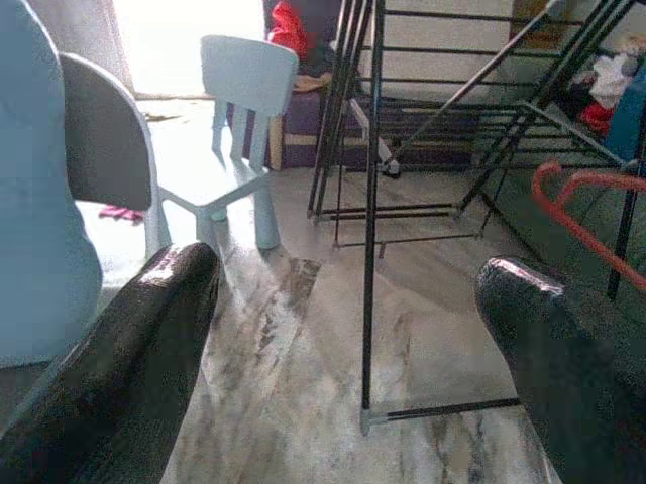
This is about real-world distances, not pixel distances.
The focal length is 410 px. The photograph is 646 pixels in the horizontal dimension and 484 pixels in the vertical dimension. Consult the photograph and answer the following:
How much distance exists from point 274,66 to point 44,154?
0.729 metres

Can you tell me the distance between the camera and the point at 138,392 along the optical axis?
0.062 metres

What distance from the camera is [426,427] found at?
2.962 ft

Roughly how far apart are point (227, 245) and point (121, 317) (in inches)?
52.61

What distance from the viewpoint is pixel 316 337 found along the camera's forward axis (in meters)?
1.085

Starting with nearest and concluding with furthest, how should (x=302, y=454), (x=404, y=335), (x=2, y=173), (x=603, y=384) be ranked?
1. (x=603, y=384)
2. (x=2, y=173)
3. (x=302, y=454)
4. (x=404, y=335)

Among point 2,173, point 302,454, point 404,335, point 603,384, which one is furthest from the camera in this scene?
point 404,335

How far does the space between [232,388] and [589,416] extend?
38.43 inches

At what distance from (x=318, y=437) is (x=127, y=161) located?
2.199ft

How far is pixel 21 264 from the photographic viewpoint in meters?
0.470

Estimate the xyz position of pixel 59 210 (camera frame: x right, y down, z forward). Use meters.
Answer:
(-0.320, -0.034, 0.486)

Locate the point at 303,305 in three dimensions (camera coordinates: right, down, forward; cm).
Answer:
(-7.2, 18.9, 117.6)

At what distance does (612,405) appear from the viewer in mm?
62

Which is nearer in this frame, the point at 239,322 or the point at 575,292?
the point at 575,292

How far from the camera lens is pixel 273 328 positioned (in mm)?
1101

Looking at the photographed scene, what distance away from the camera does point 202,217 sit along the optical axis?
1.067 meters

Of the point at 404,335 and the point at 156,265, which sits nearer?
the point at 156,265

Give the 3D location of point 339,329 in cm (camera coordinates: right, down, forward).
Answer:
(3.0, 24.4, 111.2)

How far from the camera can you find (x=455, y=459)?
85.1 cm

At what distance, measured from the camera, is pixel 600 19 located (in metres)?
0.904

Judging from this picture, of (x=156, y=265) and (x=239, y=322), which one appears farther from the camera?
(x=239, y=322)

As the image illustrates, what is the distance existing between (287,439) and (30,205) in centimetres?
66.3

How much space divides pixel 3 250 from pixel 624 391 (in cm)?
56.5
